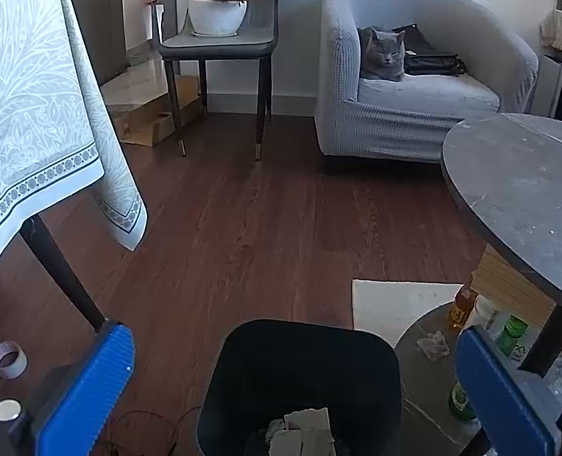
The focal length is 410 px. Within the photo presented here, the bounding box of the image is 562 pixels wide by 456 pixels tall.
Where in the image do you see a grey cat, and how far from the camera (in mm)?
(382, 54), 1085 mm

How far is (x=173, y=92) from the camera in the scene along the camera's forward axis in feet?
4.618

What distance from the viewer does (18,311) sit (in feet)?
2.808

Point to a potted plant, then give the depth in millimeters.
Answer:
(222,0), 1246 millimeters

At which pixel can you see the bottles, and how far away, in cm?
(515, 333), 43.4 cm

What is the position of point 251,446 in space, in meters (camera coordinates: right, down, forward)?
(-0.053, 0.379, 0.636)

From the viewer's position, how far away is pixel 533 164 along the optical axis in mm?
393

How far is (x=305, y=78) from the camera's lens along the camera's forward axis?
1.751 m

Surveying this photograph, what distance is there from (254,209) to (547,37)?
1.552 metres

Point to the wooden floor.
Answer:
(229,236)

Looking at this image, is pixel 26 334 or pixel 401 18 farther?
pixel 401 18

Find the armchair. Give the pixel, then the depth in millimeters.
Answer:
[428,90], 1140 millimeters

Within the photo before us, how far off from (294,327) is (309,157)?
42.80 inches

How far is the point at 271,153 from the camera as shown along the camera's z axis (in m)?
1.547

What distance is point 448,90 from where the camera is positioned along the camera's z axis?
1141mm

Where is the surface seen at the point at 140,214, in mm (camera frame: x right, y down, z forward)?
(-219, -20, 611)

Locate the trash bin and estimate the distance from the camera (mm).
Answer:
[298, 409], 636 mm

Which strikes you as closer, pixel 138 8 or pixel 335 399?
pixel 335 399

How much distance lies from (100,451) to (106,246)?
61.1 centimetres

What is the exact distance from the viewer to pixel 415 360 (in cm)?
63.8

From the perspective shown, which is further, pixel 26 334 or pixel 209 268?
pixel 209 268

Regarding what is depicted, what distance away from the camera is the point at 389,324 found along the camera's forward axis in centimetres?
87.2

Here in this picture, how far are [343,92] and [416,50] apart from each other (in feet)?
1.350
